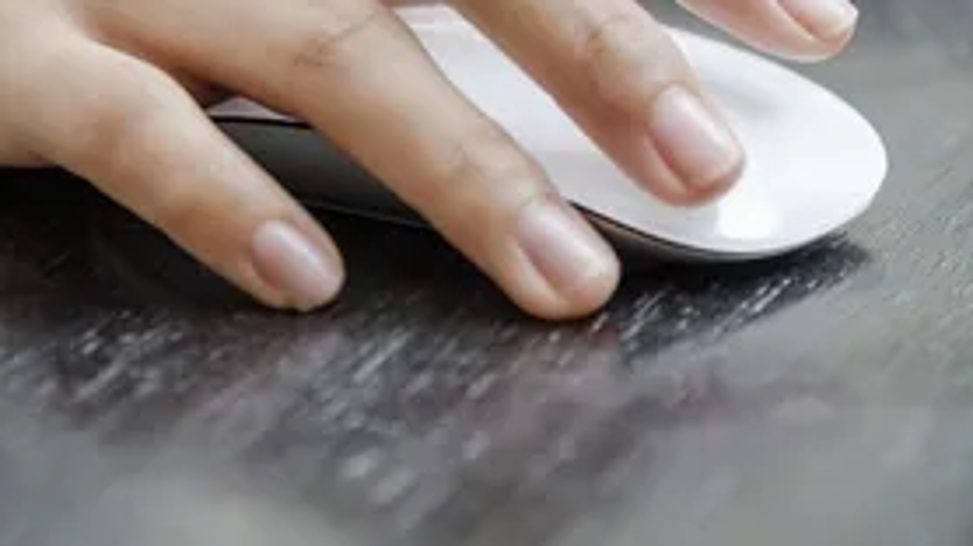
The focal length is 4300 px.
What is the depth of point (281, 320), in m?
0.587
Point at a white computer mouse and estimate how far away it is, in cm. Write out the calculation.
Pixel: (736, 225)
Opposite edges: (211, 113), (883, 169)
Apparent span = sqrt((883 - 211)^2 + (169 - 113)^2) = 674 px
Actual span ≈ 9.5 cm
Distance from the camera = focal length * actual span / apparent span = 4300 * 9.5 / 674 = 60.6 cm
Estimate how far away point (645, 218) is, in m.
0.589
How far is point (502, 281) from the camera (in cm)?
58.5
